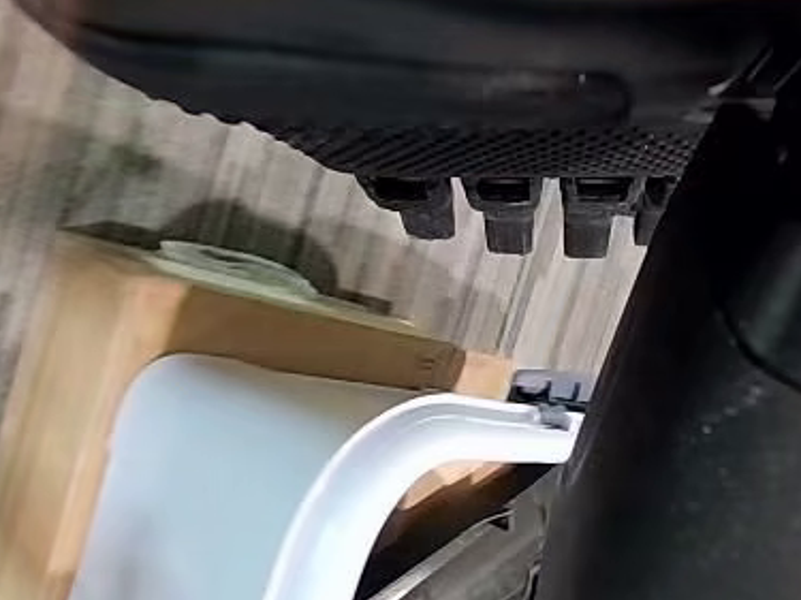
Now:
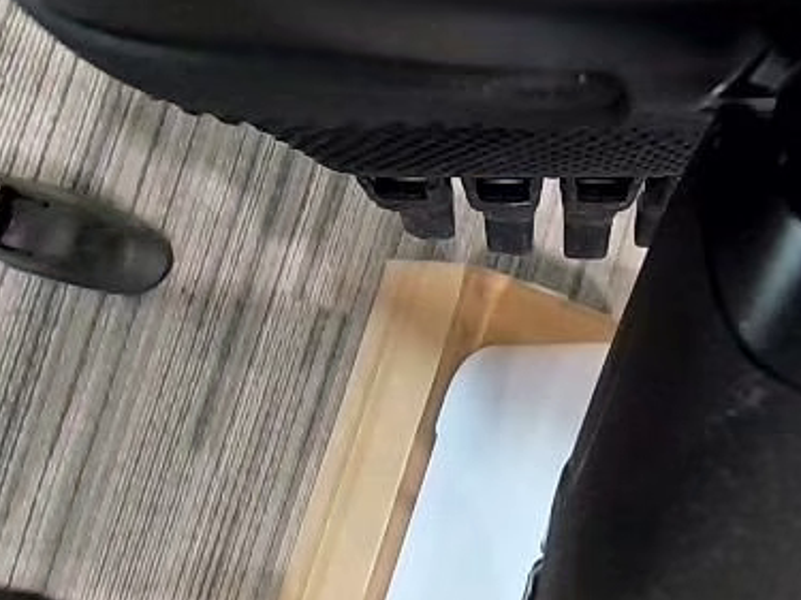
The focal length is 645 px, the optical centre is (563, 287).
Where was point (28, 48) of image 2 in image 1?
out of view
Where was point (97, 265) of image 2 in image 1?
out of view
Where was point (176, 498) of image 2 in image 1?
out of view
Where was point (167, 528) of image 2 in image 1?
out of view
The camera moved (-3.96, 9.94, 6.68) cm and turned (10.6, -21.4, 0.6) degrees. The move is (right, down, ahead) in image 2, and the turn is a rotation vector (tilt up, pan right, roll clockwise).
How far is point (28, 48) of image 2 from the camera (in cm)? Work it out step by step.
Same point in image 1: out of view, so can't triangulate
Depth by eye: about 45.6 cm
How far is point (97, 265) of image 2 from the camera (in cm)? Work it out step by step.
Same point in image 1: out of view, so can't triangulate
Depth by eye: about 47.2 cm
